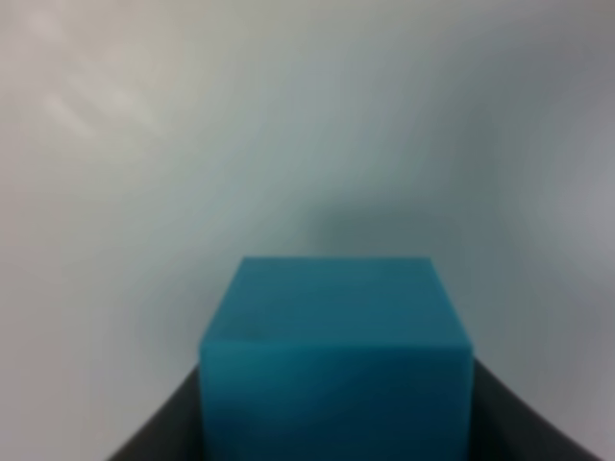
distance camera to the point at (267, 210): 0.152 metres.
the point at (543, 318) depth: 0.160 metres.
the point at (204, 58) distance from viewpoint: 0.144 metres.
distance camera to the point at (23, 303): 0.149 metres.
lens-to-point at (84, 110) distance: 0.143 metres.
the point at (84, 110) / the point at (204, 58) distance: 0.032 metres.
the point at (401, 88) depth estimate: 0.148 metres.
